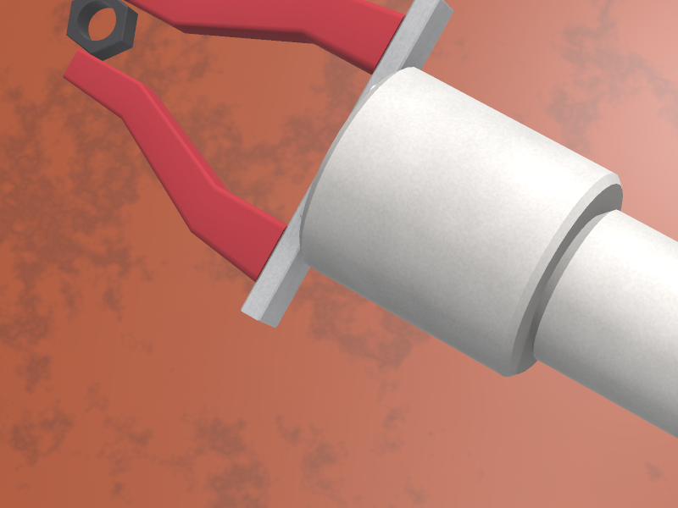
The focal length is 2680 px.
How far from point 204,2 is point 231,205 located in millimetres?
55

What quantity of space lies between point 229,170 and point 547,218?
4.539ft

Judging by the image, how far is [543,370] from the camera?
198.3 centimetres

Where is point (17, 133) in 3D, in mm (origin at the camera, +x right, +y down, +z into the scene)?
(-244, -92, 2031)

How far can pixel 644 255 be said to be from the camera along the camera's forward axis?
2.133 feet

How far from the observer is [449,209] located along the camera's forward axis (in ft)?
2.137

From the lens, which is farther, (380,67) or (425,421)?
(425,421)

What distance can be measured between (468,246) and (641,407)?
58 millimetres

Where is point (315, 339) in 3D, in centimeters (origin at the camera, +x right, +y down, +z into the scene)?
(-1.7, 6.3, 199.0)

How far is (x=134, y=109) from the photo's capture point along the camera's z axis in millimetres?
701

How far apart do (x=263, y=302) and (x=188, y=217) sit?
0.102ft

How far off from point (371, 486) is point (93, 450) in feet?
0.677

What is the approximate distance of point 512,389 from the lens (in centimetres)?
198.0

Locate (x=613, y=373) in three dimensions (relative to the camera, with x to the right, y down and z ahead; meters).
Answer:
(0.067, 0.029, 0.650)

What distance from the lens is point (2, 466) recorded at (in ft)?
6.456

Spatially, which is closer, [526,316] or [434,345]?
[526,316]

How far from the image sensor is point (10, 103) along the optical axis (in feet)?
6.681

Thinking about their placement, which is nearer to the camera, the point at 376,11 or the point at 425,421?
the point at 376,11

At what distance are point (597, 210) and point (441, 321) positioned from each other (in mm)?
47

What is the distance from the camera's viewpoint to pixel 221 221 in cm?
68.9

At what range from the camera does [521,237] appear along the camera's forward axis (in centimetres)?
64.6
